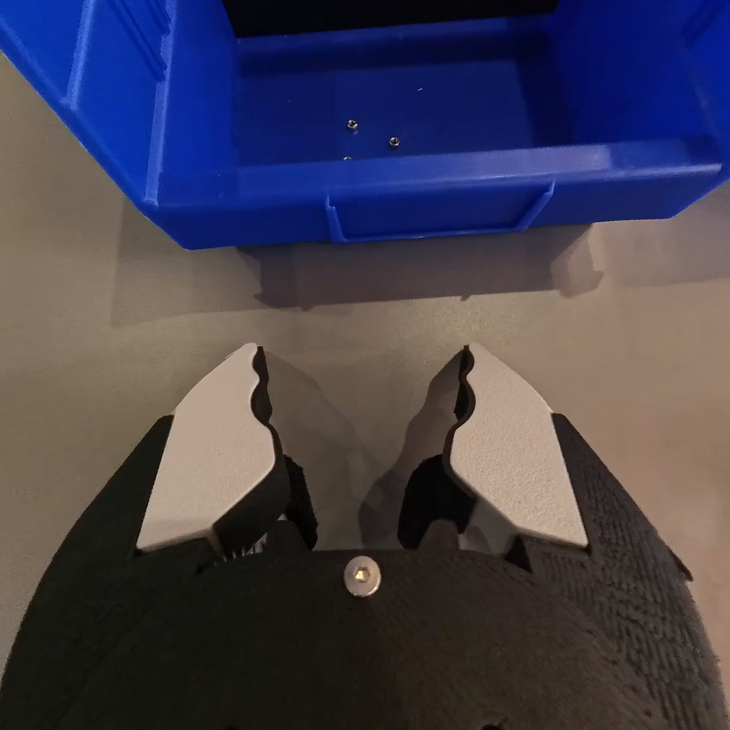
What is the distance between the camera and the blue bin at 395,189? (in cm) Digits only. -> 10.4
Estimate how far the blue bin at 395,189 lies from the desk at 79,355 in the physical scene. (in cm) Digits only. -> 16.1
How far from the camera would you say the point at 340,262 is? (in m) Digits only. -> 0.154
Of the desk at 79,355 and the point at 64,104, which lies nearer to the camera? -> point at 64,104
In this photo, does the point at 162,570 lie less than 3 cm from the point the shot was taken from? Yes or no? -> No.
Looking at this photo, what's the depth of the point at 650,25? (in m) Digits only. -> 0.122
